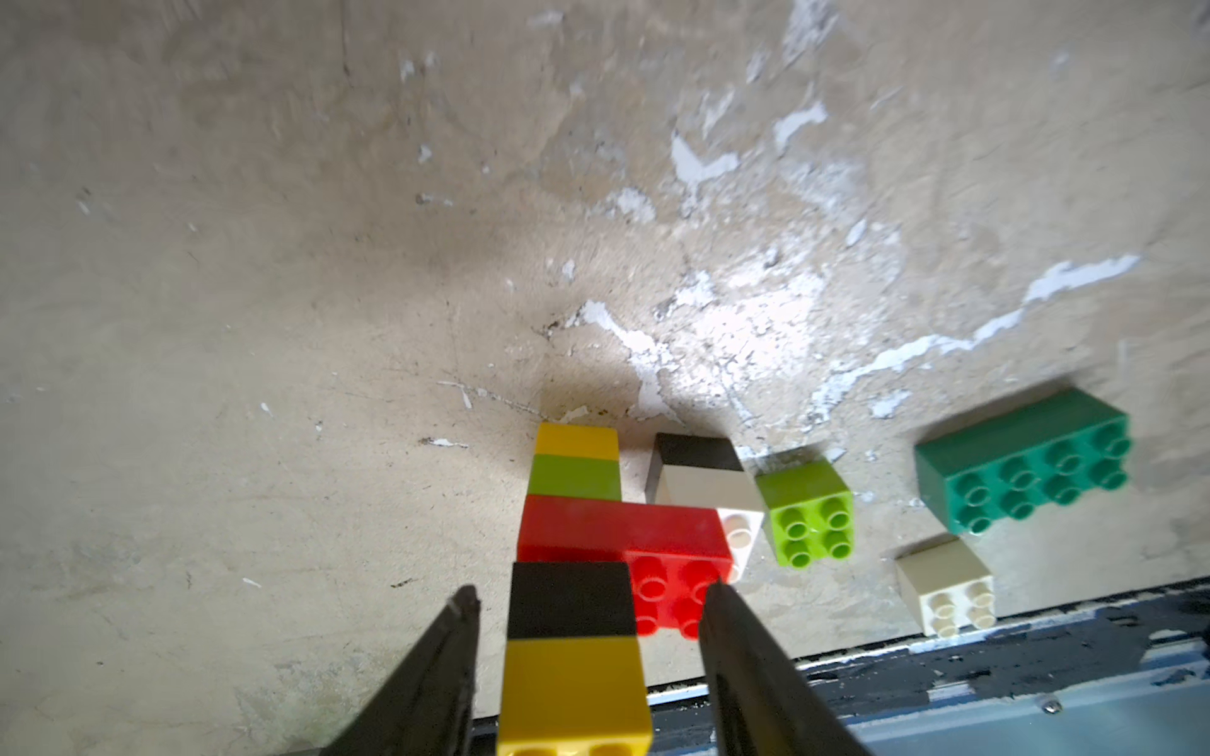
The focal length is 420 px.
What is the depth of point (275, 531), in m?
0.194
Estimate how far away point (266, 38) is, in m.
0.115
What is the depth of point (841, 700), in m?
0.261
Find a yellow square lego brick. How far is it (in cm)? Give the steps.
Pixel: (573, 699)
Opposite edges: (501, 696), (645, 696)
Apparent span = 645 − 501 = 144 px
Real span ≈ 3.1 cm
Distance = focal length × real span ÷ apparent span = 420 × 3.1 ÷ 144 = 9.0 cm
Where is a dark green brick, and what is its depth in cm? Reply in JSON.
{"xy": [1048, 452], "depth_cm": 15.9}
